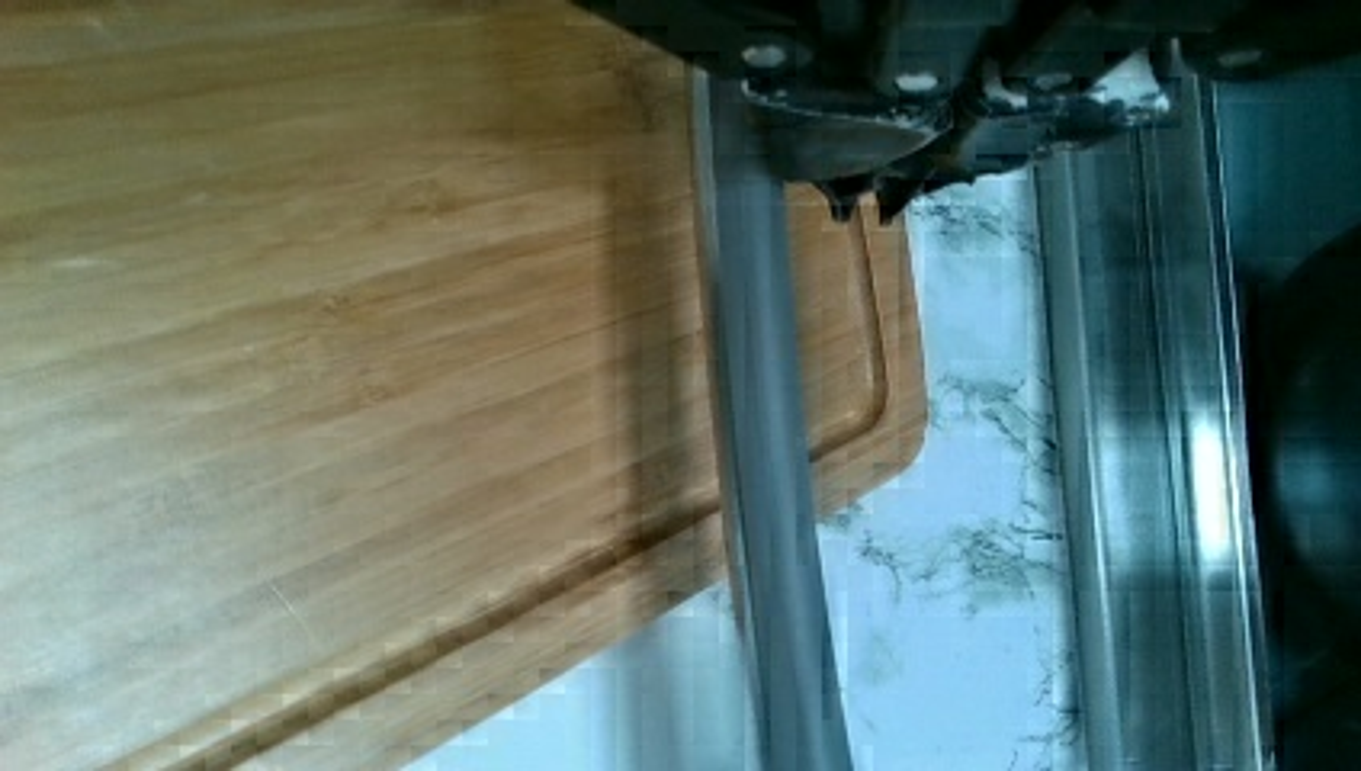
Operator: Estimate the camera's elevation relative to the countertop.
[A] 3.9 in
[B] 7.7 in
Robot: [B]
